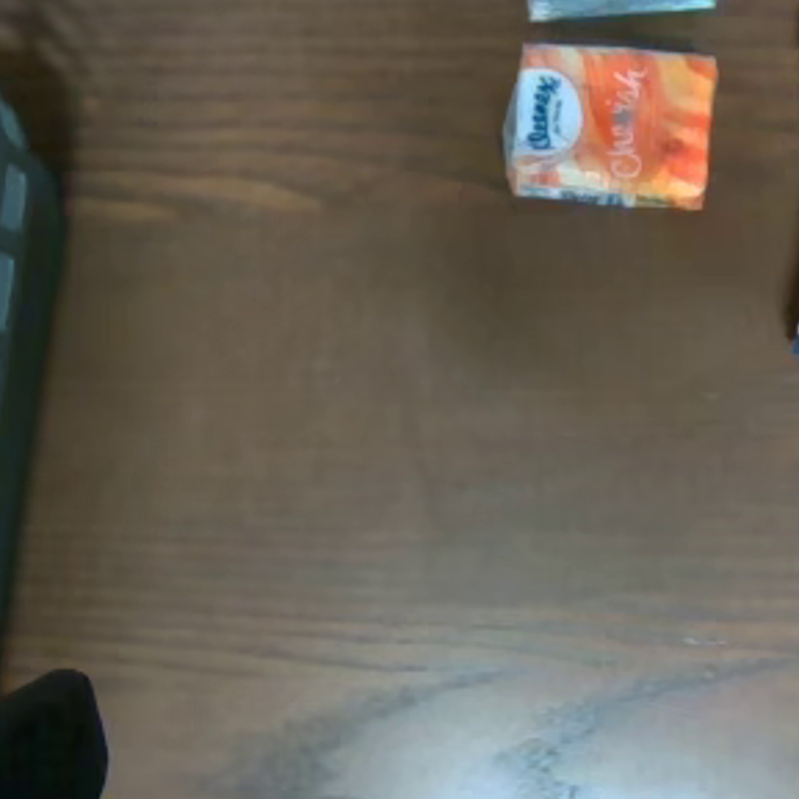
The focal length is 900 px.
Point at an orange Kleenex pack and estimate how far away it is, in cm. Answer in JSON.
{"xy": [612, 103], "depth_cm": 32.6}
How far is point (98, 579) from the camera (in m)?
0.342
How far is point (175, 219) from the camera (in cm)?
35.7
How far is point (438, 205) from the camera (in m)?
0.352
